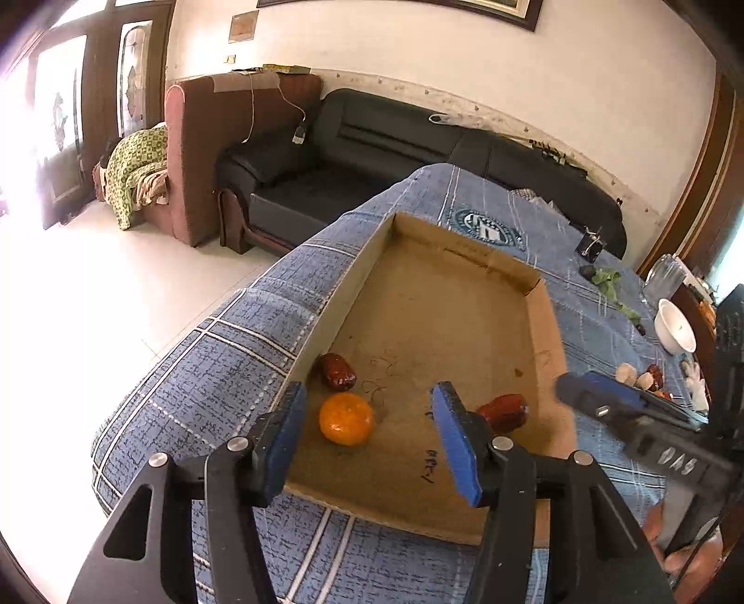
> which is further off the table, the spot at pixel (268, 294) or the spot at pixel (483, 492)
spot at pixel (483, 492)
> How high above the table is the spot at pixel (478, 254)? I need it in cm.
2.1
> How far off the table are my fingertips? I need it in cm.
6.0
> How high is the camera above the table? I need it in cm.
17.6
